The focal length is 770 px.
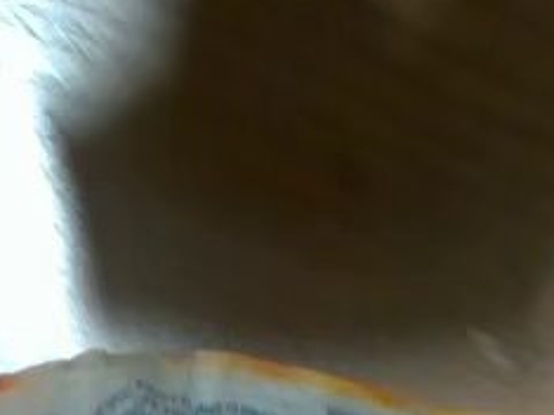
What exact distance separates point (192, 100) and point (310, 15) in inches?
0.68

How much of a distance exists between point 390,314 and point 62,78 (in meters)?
0.058

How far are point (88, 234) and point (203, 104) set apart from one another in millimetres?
26

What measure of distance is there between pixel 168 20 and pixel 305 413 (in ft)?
0.160

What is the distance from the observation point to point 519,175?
0.105 meters

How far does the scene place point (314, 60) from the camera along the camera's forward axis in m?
0.095

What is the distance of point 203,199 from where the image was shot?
0.341 feet

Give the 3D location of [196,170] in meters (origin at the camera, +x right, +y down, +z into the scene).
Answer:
(-0.011, -0.005, 0.102)

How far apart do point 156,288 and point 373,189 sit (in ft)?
0.111

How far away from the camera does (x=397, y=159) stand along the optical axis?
0.103 m

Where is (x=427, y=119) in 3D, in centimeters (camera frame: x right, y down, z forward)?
(1.8, -1.1, 10.0)

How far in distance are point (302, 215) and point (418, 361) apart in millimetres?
32

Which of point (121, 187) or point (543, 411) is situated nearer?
point (121, 187)

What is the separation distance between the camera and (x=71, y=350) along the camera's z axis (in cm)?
11.8

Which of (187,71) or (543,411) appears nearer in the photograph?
(187,71)

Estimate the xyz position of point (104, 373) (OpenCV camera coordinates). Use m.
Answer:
(-0.018, 0.017, 0.075)

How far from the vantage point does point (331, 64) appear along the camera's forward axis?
9.6 cm

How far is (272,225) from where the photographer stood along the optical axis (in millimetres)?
106

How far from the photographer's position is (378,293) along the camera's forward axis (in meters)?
0.114

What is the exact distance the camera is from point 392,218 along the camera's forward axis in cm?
10.8
